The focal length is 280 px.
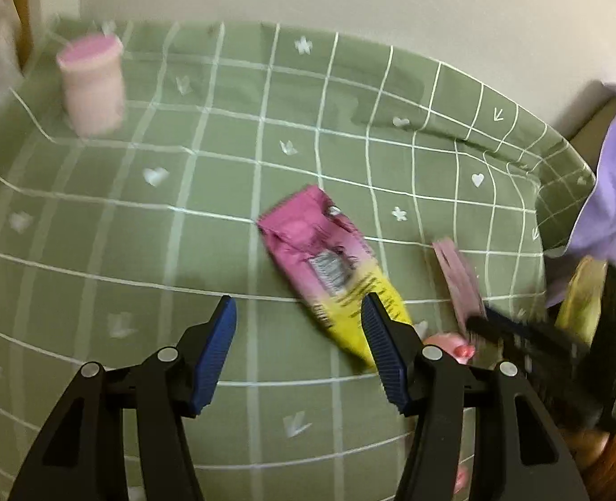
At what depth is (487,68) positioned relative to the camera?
192mm

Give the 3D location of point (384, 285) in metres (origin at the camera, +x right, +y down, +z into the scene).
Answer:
(0.047, 0.022, 0.166)

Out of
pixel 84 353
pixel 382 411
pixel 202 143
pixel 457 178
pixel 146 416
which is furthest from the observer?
pixel 457 178

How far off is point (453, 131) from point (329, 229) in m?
0.165

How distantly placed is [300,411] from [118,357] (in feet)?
0.344

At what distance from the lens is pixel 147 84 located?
173 millimetres

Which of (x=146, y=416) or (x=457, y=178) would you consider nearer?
(x=146, y=416)

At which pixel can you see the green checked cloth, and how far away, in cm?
[121, 240], 13.6 cm

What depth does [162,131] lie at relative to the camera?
0.174m

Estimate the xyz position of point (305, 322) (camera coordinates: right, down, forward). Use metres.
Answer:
(-0.001, 0.044, 0.163)

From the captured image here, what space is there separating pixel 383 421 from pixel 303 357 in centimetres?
7.4

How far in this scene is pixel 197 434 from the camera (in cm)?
11.3

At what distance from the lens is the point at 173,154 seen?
0.560 ft

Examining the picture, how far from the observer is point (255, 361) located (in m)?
0.143

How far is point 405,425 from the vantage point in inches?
6.19

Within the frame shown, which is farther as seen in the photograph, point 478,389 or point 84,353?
point 84,353

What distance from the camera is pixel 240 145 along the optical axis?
0.642 ft

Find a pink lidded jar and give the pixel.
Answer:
[94,83]

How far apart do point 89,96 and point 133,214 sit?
0.092 metres
